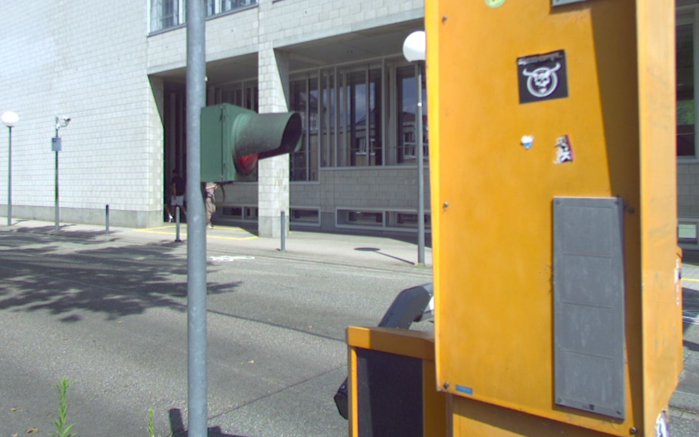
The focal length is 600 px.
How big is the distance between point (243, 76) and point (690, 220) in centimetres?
1271

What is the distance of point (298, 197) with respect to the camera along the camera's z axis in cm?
1776

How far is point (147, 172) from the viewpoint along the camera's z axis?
18004mm

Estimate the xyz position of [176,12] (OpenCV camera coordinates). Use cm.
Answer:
(-64, -74, 209)

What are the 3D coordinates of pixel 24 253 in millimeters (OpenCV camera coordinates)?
(-6445, 701, 11274)

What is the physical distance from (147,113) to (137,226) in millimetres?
3480

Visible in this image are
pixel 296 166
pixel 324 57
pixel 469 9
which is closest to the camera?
pixel 469 9

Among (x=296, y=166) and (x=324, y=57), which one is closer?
(x=324, y=57)

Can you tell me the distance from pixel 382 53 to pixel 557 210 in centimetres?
595

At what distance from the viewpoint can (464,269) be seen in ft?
32.6

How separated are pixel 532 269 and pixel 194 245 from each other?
7304 millimetres

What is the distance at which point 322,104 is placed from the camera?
1728 cm

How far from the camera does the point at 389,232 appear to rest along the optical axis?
52.7ft

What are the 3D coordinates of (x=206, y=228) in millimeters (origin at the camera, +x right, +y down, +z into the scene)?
(-4344, 309, 17693)

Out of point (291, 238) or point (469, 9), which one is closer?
point (469, 9)

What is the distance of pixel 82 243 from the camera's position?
1406 centimetres

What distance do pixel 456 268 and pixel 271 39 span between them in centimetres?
790

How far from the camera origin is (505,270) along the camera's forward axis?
9873mm

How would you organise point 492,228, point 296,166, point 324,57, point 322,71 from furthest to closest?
point 296,166 > point 322,71 > point 324,57 > point 492,228

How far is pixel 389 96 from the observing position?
1625cm

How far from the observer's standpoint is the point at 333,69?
688 inches

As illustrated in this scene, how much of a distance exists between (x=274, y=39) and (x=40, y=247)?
24.2 feet
